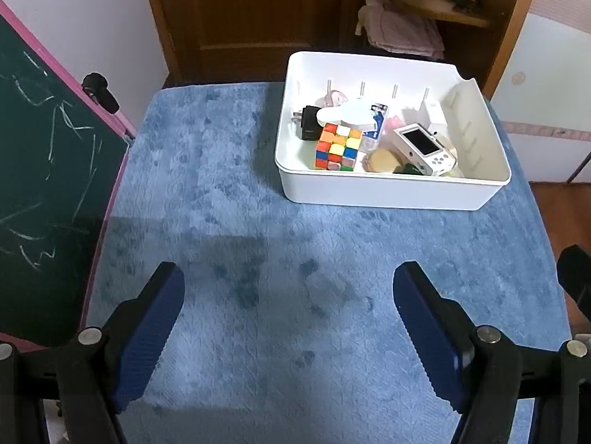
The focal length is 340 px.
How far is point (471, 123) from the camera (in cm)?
47.2
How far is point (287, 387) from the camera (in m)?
0.310
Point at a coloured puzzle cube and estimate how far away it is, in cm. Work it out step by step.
Pixel: (337, 147)
Edges: (317, 144), (357, 152)
Size in pixels = √((357 − 317)² + (152 − 144)²) = 41 px
Physical size ≈ 5.3 cm
Distance = focal length × physical size / size in pixels = 340 × 5.3 / 41 = 44.0 cm
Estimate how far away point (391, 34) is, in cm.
100.6
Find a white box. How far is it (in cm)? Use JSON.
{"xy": [398, 83], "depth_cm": 52.6}
